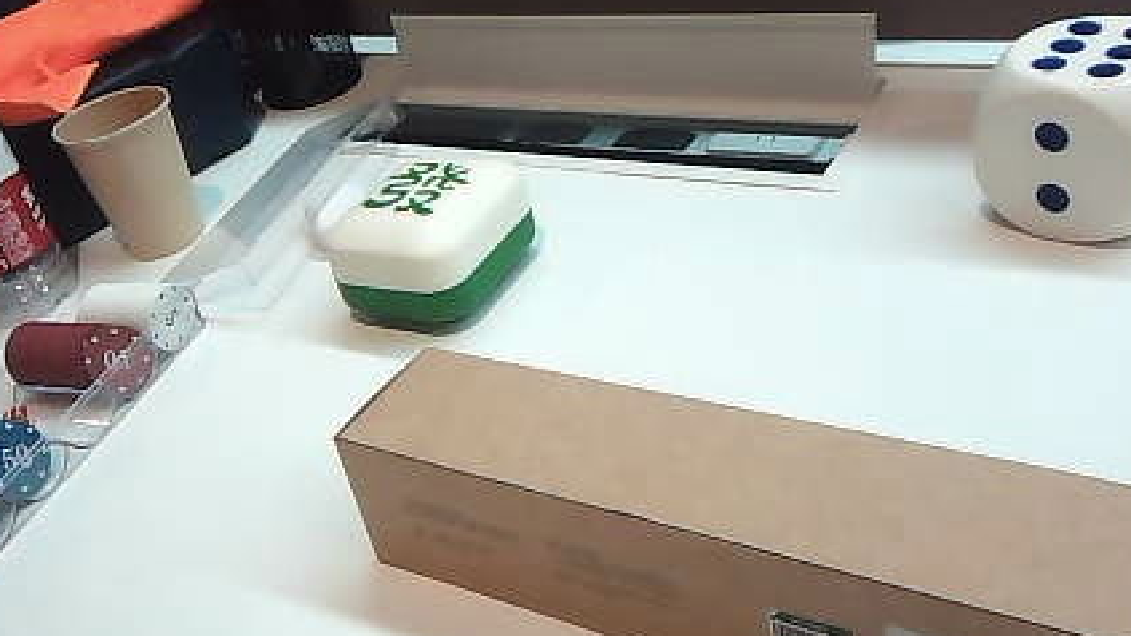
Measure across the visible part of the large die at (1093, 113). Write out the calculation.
Real size ≈ 10.7 cm
Edge pixels: (1093, 17), (1093, 239)
Size in pixels = 239 - 17 = 222 px
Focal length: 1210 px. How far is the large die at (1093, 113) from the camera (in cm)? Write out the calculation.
Depth = focal length × real size / size in pixels = 1210 × 10.7 / 222 = 58.3 cm
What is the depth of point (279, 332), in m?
0.686
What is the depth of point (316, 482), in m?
0.568
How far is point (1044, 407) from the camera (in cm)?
49.6
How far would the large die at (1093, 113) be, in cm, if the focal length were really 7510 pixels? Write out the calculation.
Depth = focal length × real size / size in pixels = 7510 × 10.7 / 222 = 362.0 cm
